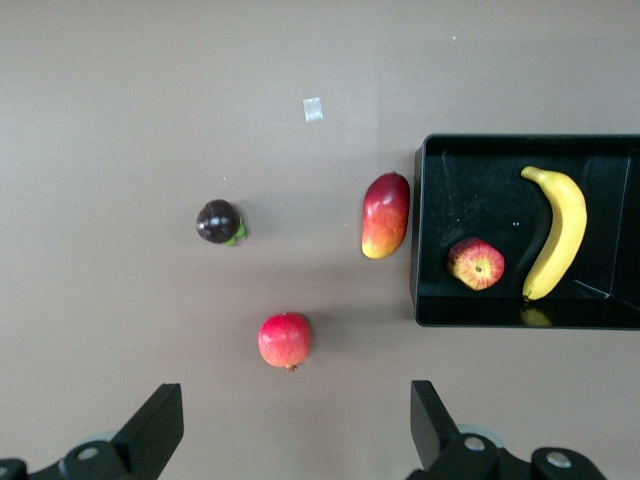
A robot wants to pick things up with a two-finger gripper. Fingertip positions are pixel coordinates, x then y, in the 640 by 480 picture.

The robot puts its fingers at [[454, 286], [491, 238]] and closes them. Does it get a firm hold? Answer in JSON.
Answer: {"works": true}

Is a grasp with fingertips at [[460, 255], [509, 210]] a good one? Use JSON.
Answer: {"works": false, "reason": "finger_hits_object"}

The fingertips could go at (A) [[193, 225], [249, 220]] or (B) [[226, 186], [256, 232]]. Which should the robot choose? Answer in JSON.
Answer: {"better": "A", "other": "slips"}

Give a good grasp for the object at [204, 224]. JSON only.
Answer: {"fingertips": [[209, 194], [233, 246]]}

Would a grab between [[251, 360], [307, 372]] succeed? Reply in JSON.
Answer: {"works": false, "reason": "slips"}

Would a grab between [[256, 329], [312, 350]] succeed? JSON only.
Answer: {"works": true}

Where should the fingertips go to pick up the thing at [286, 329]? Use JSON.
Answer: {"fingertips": [[256, 329], [313, 348]]}

